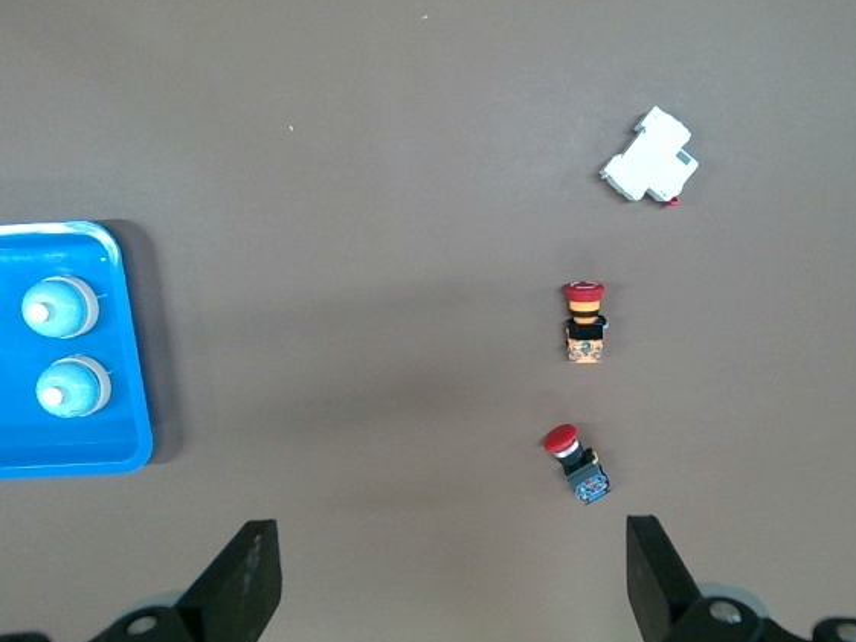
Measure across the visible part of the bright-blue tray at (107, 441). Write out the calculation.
Physical span ≈ 26.8 cm
Opposite edges: (76, 221), (76, 475)
Span in the image = 475 - 221 = 254 px
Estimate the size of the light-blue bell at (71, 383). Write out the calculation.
Physical span ≈ 6.1 cm
Opposite edges: (65, 358), (80, 416)
Span in the image = sqrt((80 - 65)^2 + (416 - 358)^2) = 60 px
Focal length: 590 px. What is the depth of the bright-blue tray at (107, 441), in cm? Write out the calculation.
Distance = focal length * physical span / span in the image = 590 * 26.8 / 254 = 62.3 cm
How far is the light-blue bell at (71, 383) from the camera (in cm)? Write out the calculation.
Distance = focal length * physical span / span in the image = 590 * 6.1 / 60 = 60.0 cm
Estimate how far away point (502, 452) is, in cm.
63.1
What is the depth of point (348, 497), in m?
0.646
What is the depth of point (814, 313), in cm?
59.4
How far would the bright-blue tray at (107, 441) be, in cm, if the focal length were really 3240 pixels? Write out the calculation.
Distance = focal length * physical span / span in the image = 3240 * 26.8 / 254 = 341.9 cm
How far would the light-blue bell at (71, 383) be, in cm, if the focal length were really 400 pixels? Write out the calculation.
Distance = focal length * physical span / span in the image = 400 * 6.1 / 60 = 40.7 cm
